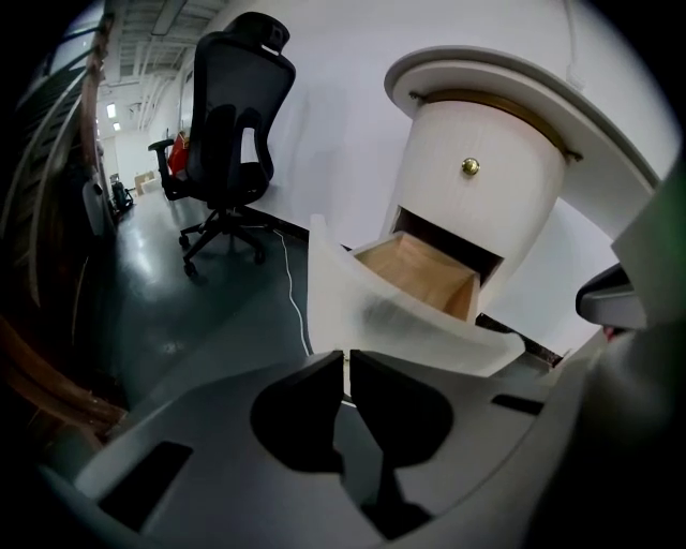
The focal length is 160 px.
the surface at (229, 180) depth from viewpoint ... 52.9cm
small brass knob in view ... Yes
the surface at (264, 345) distance to camera ... 49.3cm
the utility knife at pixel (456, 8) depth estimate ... No utility knife in this image
